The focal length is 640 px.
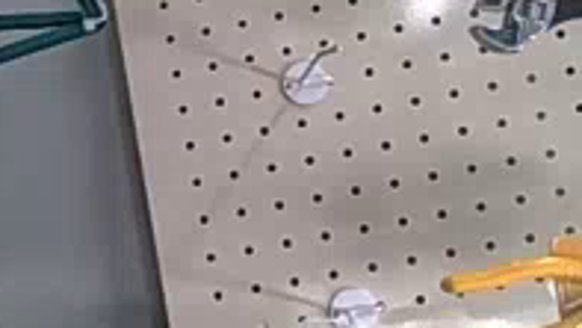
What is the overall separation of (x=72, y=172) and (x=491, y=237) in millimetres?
331

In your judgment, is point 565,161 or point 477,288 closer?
point 477,288

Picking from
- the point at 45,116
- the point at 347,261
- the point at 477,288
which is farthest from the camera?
the point at 45,116

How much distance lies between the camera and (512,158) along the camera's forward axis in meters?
0.511

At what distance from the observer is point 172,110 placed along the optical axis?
49.4 centimetres

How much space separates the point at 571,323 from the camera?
411 mm

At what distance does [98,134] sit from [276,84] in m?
0.155

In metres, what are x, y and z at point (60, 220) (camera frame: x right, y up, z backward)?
(-0.193, -0.047, -0.512)

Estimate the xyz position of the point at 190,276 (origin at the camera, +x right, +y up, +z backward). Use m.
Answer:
(-0.077, -0.085, -0.478)

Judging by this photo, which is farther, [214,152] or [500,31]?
[214,152]

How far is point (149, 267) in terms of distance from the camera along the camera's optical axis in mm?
510

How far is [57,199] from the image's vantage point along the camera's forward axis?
0.514 metres

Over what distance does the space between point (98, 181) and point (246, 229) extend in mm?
135

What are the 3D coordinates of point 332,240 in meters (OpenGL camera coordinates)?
(0.028, -0.058, -0.490)

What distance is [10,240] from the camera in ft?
1.663

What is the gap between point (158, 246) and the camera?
0.478 m

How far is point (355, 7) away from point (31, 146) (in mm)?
290

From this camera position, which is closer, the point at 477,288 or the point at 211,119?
the point at 477,288

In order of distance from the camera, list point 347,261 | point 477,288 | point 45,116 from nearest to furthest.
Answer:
point 477,288, point 347,261, point 45,116

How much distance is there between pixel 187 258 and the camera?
47.9 cm

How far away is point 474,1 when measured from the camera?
524mm

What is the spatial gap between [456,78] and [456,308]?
0.565 feet

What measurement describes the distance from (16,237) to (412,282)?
31.8 cm
